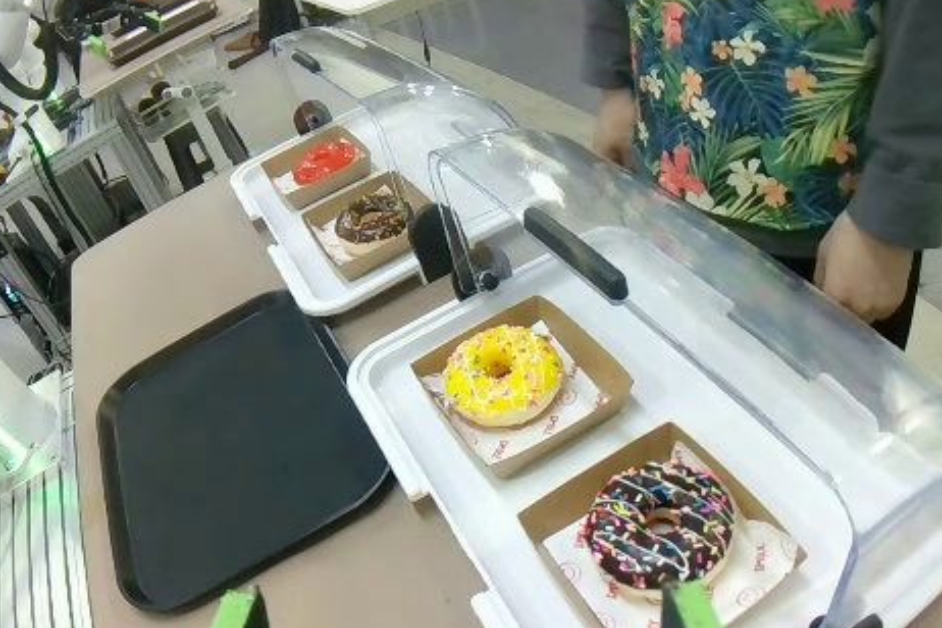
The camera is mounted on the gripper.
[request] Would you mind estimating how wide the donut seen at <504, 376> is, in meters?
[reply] 0.093 m
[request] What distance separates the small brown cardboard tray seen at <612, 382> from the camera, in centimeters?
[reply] 54.5 cm
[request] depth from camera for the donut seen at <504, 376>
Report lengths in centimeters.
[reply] 58.6 cm
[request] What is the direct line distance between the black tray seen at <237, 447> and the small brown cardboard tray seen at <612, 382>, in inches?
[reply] 13.3 in
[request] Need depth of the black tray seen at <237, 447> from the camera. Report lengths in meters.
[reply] 0.653 m
